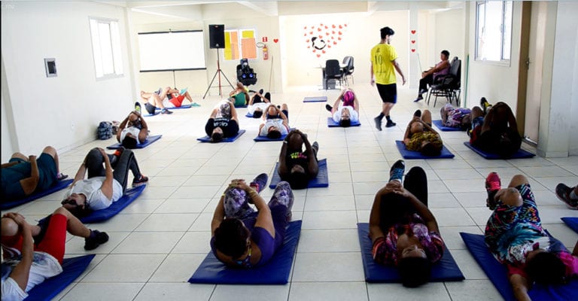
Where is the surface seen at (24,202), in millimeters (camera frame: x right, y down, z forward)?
(-2676, 529, 4758)

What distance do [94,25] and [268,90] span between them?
6.51 m

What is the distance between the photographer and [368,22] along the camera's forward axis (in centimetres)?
1596

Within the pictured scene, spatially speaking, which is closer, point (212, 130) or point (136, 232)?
point (136, 232)

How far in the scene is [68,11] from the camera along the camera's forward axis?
748cm

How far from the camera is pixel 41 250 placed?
3059 mm

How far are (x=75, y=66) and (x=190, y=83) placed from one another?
6659 millimetres

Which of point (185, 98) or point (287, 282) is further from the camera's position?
point (185, 98)

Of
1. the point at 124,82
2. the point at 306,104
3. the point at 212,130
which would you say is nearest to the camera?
the point at 212,130

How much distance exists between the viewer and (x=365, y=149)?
6.30m

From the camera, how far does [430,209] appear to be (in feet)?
13.0

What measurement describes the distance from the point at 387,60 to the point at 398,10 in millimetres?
6565

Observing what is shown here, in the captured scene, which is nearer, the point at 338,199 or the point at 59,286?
the point at 59,286

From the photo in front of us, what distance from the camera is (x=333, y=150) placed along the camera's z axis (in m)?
6.36

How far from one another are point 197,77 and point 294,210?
10.8m

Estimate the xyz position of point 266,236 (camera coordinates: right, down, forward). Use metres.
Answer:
(-0.15, 0.55, 2.98)

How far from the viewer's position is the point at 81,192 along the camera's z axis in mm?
4164

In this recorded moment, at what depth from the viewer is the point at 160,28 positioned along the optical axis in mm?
13781

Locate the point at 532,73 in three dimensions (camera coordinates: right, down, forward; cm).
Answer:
(309, -98, 596)

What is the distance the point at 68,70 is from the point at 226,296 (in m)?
5.97

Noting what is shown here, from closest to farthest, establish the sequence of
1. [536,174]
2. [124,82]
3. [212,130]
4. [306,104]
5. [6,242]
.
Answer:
[6,242] → [536,174] → [212,130] → [124,82] → [306,104]

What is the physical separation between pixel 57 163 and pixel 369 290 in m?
4.09

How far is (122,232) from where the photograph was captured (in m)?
3.87
